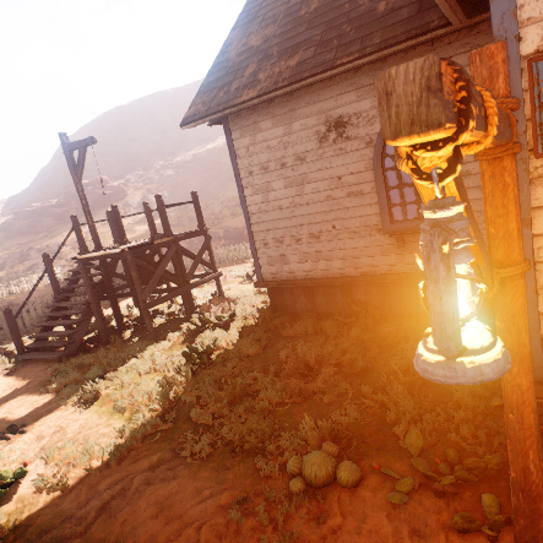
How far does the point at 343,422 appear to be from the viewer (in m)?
4.83

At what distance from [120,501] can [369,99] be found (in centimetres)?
724

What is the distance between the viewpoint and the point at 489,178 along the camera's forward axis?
1.98 meters

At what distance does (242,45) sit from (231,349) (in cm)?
741

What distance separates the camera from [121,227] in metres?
11.7

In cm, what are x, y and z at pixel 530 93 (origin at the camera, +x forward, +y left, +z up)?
(263, -184, 126)

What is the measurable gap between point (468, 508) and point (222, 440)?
300 cm

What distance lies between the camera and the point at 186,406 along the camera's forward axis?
635cm

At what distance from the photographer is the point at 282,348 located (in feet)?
25.5

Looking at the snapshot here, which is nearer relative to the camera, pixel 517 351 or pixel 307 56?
pixel 517 351

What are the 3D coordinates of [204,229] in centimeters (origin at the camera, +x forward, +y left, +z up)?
(1216, 198, 126)

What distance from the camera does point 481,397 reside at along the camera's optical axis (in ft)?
15.2

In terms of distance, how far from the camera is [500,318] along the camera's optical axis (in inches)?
83.2

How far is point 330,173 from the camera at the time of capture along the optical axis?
8.02 metres

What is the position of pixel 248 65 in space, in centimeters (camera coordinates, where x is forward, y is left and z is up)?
(899, 48, 465)

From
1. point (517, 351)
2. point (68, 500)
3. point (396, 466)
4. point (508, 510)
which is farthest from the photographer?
point (68, 500)

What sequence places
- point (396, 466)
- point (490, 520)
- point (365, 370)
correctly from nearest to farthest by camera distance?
point (490, 520), point (396, 466), point (365, 370)

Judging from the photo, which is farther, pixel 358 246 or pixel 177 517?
pixel 358 246

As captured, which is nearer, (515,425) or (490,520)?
(515,425)

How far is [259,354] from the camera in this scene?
25.4 ft

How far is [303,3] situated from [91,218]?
7610 millimetres

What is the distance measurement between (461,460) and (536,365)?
1.34m

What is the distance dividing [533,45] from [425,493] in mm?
3751
